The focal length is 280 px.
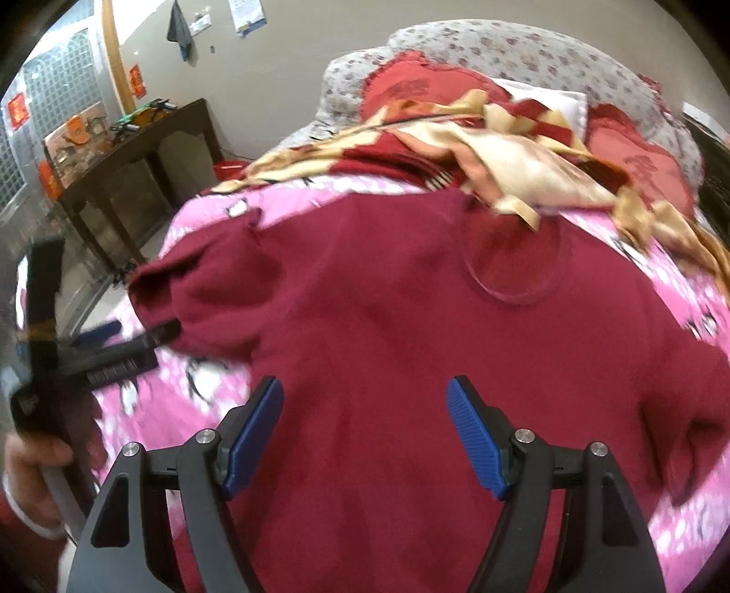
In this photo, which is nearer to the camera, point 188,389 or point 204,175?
point 188,389

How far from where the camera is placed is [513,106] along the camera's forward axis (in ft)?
0.987

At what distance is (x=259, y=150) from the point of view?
1.331 metres

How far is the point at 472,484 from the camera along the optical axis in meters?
0.141

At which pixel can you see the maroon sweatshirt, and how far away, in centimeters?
(411, 329), 19.4 centimeters

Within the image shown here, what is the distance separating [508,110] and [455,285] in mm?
336

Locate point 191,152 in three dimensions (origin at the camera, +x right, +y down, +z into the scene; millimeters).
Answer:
(-1171, -1035, 1406)

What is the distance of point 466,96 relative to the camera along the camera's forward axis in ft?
1.150

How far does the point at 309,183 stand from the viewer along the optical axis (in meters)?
0.318

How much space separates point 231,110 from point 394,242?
1609 mm

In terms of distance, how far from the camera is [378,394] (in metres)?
0.181

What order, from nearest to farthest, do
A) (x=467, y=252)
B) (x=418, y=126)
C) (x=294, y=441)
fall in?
(x=294, y=441) → (x=467, y=252) → (x=418, y=126)

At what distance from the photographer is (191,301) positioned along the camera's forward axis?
9.65 inches

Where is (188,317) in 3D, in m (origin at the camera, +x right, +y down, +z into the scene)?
(-0.180, 0.011, 0.243)

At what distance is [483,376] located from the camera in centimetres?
16.7

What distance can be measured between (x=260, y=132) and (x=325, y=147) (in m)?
1.257

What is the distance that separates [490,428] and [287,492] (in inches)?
5.96

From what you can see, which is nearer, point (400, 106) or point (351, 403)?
point (351, 403)

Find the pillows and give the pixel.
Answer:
[554, 97]
